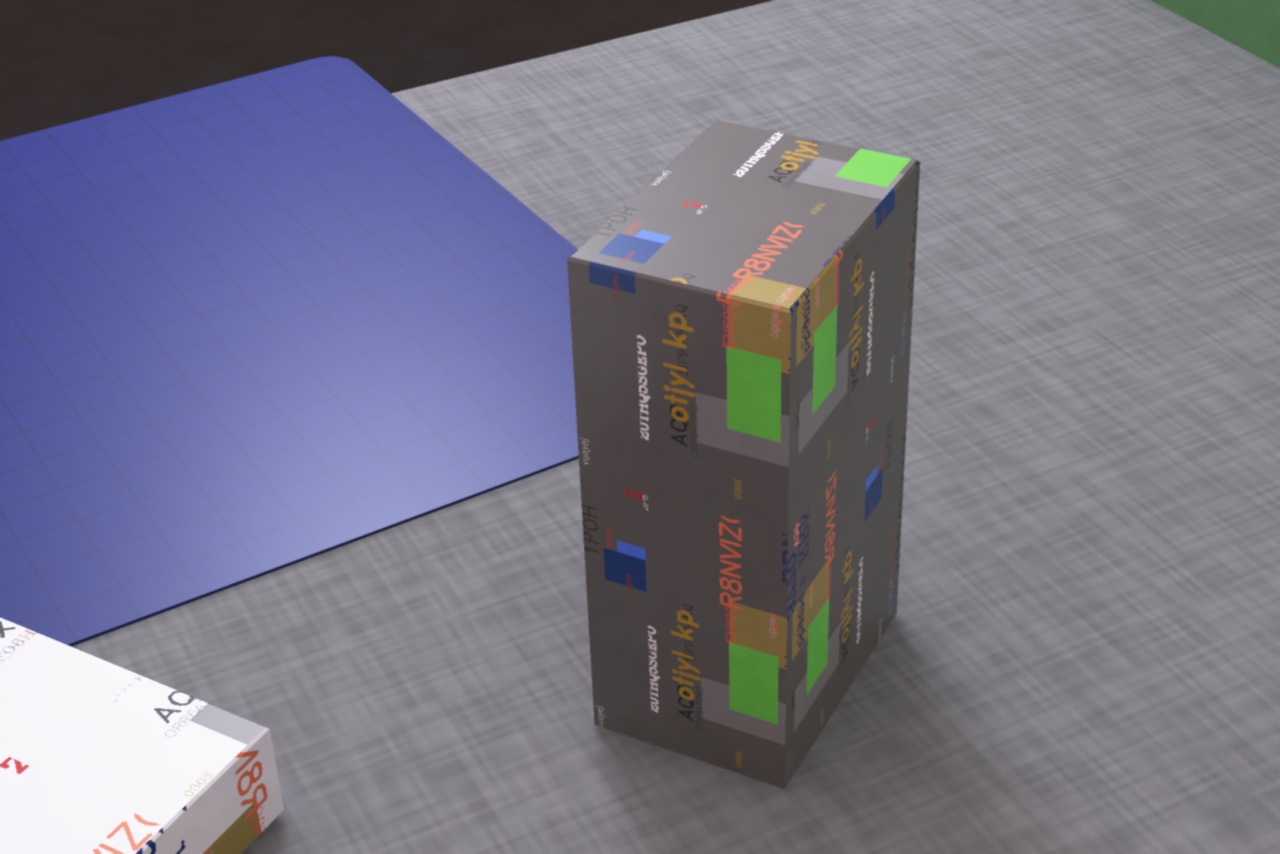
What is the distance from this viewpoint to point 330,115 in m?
0.960

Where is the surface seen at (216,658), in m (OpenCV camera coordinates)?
(-0.133, 0.073, 0.645)

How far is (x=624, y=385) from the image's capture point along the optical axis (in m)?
0.536

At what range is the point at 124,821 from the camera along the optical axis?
54.0 centimetres

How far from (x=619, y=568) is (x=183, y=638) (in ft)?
0.538

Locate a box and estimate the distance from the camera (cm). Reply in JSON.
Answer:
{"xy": [743, 440], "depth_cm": 52.7}

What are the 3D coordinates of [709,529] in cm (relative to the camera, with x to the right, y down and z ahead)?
(1.9, 2.7, 54.9)

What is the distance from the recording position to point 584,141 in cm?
93.3

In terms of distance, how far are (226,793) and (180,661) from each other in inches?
3.75

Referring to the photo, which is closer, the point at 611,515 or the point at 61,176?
the point at 611,515

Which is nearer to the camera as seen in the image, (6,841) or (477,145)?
(6,841)

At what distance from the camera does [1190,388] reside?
0.753m

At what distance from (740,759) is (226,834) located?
0.146m

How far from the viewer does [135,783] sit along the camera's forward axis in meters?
0.552

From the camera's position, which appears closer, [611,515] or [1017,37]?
[611,515]

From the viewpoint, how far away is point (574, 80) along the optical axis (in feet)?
3.236

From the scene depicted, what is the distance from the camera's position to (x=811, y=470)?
54.1 cm

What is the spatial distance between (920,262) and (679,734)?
0.988 ft
